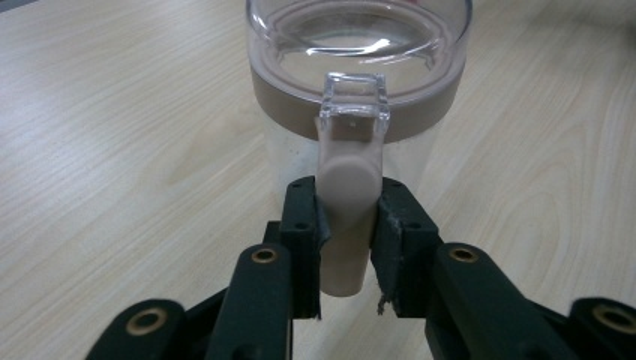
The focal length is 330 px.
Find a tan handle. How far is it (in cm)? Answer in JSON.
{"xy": [345, 218], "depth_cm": 8.7}
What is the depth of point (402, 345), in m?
0.14
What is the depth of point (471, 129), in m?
0.22
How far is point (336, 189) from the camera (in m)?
0.08
